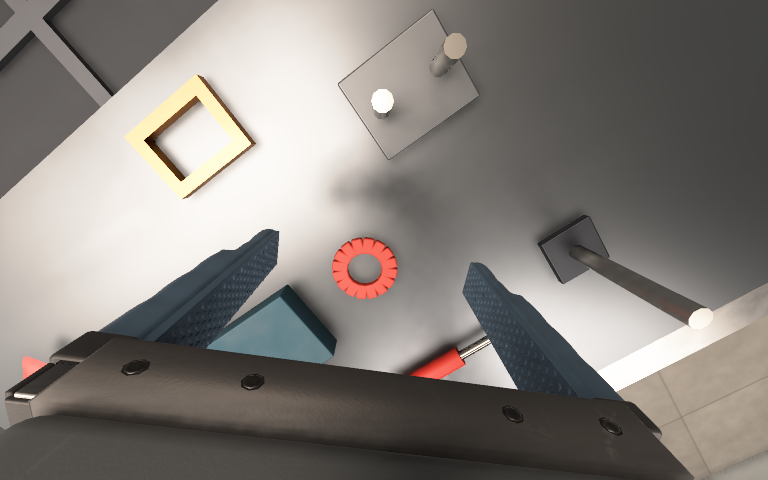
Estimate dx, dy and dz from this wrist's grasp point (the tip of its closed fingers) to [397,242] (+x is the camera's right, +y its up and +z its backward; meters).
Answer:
(0.021, 0.013, -0.118)

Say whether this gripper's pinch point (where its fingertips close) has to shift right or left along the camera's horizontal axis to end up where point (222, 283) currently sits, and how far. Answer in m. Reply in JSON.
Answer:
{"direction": "left", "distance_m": 0.060}

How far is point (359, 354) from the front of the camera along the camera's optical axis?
367 millimetres

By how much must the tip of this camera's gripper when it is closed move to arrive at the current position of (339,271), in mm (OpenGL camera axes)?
(-41, -18, -119)

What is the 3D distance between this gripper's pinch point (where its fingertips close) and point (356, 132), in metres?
0.147

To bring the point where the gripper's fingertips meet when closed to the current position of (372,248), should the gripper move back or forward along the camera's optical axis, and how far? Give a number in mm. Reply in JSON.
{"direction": "forward", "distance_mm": 112}

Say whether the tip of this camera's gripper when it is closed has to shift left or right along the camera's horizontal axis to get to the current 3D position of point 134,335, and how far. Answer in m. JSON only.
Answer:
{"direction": "left", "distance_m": 0.064}

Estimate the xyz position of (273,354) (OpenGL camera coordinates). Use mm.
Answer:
(-119, -123, -329)

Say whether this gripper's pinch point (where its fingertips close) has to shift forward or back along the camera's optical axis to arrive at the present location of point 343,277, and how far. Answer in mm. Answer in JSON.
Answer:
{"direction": "forward", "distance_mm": 120}

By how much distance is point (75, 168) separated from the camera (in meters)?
0.296

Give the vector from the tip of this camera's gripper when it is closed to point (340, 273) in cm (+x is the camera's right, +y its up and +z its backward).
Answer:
(-4.0, -2.0, -11.9)

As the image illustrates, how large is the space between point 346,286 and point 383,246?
6.1 centimetres

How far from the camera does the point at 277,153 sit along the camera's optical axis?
11.66 inches

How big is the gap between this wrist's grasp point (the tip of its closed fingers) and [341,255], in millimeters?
119

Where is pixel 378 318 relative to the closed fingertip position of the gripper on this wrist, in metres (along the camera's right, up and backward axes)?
(0.000, -0.075, -0.145)

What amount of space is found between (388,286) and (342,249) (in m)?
0.064

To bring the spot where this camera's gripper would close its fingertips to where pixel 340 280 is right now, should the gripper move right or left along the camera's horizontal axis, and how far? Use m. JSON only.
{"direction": "left", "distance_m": 0.040}

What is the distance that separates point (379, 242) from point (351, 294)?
0.219 ft

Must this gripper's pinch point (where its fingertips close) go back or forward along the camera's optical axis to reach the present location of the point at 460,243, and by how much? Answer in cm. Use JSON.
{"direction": "forward", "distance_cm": 12.0}

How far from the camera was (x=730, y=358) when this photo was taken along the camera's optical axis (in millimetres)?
1459
